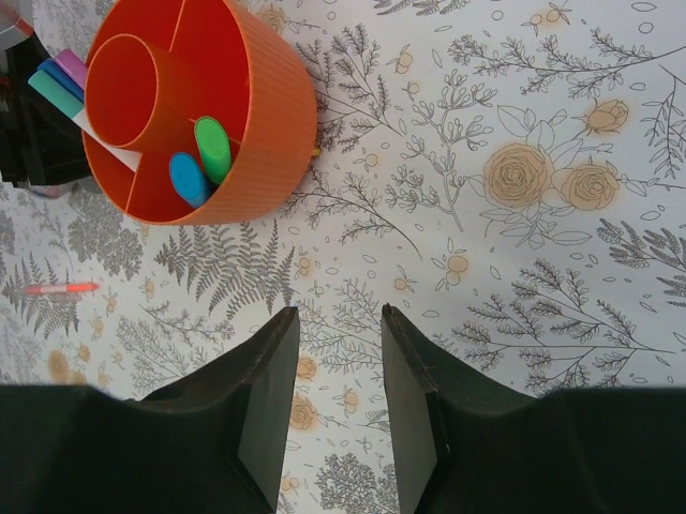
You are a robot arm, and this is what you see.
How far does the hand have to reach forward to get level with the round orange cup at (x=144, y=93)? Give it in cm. 17.3 centimetres
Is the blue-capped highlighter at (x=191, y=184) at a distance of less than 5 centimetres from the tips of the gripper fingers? no
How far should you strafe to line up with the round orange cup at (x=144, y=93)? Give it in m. left: 0.127 metres
